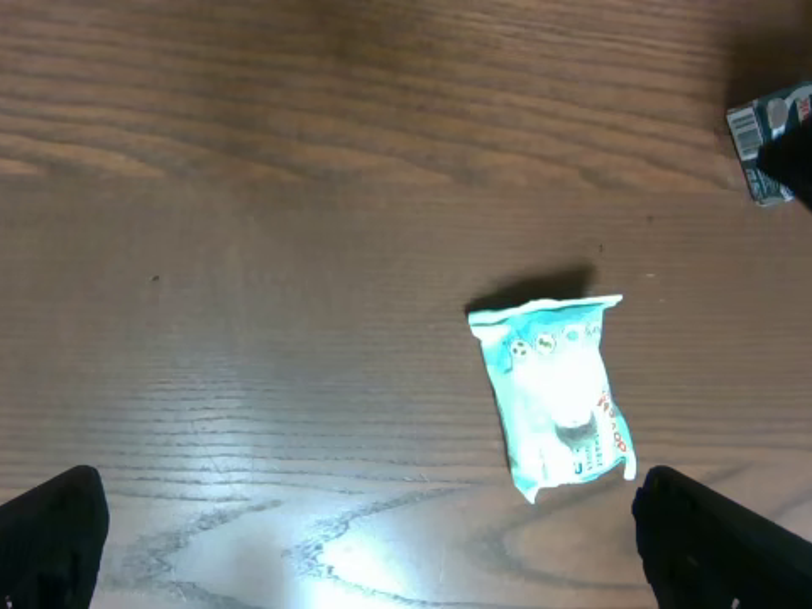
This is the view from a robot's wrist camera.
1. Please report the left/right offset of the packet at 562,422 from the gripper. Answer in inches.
4.5 right
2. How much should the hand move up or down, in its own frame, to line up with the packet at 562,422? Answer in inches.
5.1 down
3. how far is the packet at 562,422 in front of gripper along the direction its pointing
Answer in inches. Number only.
7.4
